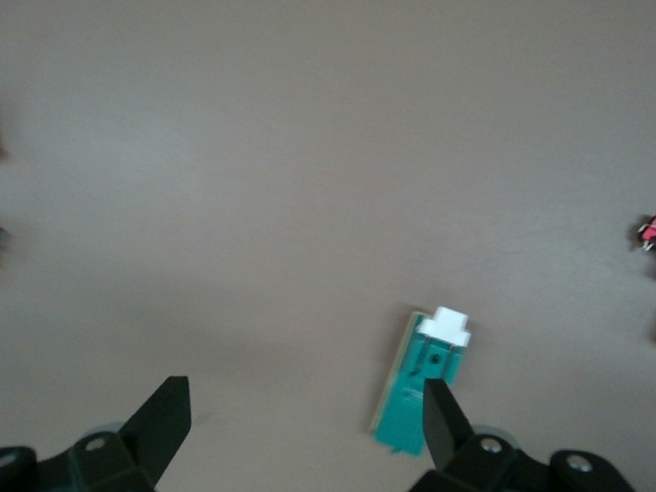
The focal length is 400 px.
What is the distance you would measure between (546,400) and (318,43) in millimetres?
408

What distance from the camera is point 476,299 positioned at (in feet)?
1.227

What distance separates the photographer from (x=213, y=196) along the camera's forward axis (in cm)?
39.6

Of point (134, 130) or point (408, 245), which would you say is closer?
point (408, 245)

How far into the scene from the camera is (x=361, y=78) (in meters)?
0.391

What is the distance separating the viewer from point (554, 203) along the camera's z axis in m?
0.373

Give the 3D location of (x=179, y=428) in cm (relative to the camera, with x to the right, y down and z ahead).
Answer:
(-5.5, 6.4, 14.2)

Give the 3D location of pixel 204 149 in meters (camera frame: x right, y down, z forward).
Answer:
(-0.128, -0.102, 0.399)

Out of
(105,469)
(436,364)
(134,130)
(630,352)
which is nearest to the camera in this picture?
(105,469)

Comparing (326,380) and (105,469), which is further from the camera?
(326,380)

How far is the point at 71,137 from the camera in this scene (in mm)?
410

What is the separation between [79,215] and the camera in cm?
40.5

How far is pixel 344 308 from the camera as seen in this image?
382 millimetres

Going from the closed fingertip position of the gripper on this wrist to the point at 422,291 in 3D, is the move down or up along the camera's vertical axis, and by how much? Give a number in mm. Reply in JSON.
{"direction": "up", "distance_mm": 23}

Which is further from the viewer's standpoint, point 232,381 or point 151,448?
point 232,381

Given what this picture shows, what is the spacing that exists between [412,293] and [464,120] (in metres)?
0.175

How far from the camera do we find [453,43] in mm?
387

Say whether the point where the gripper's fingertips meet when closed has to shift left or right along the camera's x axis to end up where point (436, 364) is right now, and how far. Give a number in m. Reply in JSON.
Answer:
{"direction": "right", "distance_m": 0.097}

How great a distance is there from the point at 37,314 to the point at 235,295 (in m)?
0.208

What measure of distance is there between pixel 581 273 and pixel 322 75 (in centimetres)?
31.3

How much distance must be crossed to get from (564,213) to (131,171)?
42.7 cm

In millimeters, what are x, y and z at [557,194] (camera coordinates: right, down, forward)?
(214, -53, 373)

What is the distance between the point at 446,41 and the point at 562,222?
0.683 ft

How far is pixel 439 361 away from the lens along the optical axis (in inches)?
12.90

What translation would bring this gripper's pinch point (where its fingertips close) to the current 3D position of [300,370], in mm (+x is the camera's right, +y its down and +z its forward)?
(-19, 53, 218)

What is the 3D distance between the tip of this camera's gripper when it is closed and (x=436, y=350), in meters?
0.191

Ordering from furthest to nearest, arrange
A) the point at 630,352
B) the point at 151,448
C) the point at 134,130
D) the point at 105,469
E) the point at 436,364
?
the point at 134,130
the point at 630,352
the point at 436,364
the point at 151,448
the point at 105,469
